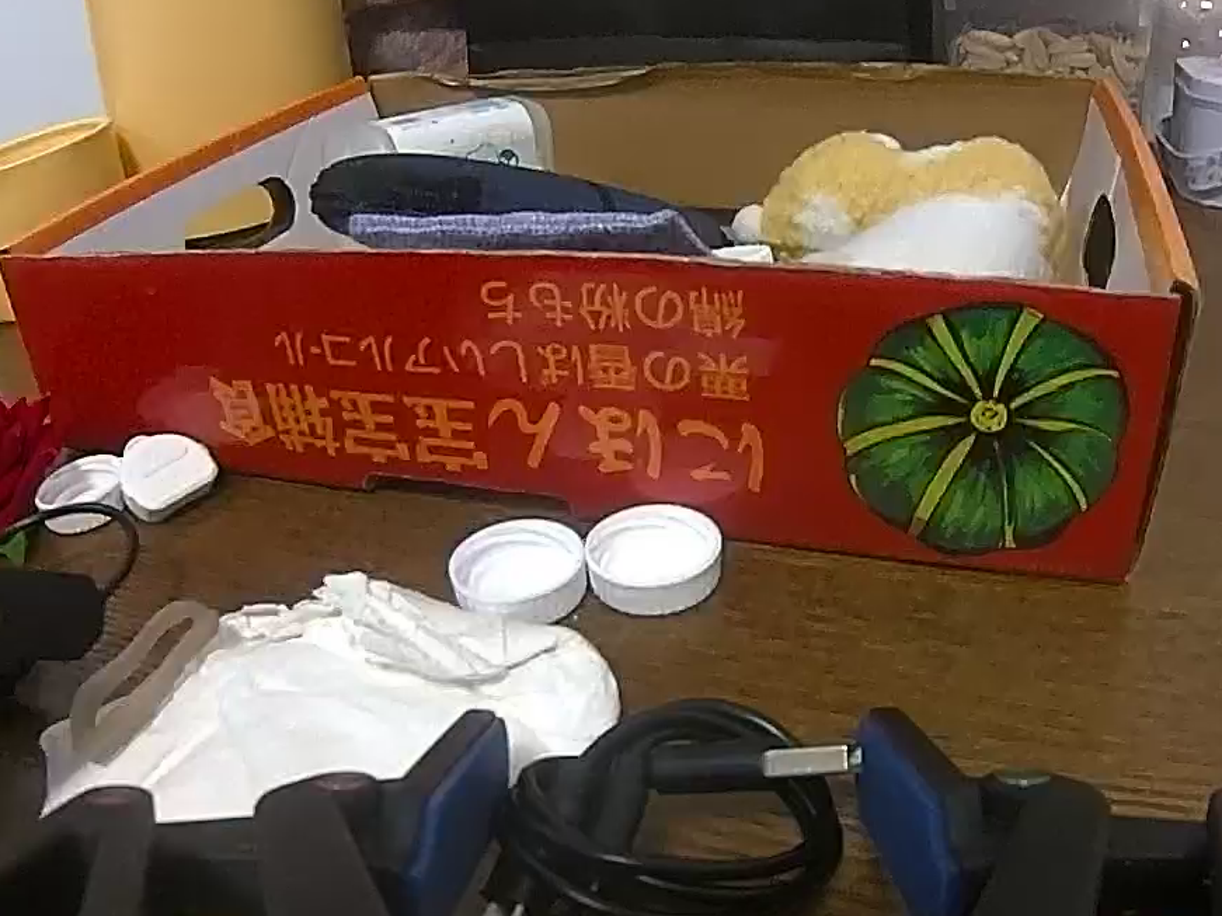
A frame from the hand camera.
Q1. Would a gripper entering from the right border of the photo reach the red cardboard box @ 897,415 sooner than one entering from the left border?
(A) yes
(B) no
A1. (A) yes

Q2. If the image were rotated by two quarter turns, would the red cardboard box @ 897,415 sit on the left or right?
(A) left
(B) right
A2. (A) left

